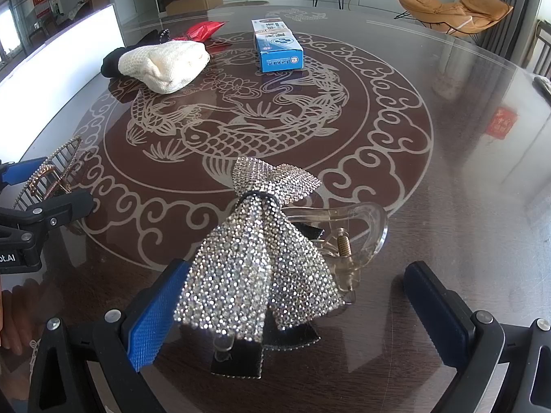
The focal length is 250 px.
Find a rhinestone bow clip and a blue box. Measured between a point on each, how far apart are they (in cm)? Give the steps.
Rhinestone bow clip: pixel (255, 264), depth ≈ 7.2 cm
Blue box: pixel (277, 48), depth ≈ 20.5 cm
Offset in the image plane ≈ 15.4 cm
Depth offset = 20.5 − 7.2 = 13.3 cm
Total distance = √(offset in the image plane² + depth offset²) = √(15.4² + 13.3²) = 20.3 cm
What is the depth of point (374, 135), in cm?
17.0
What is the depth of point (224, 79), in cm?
21.7
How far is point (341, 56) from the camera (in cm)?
24.9
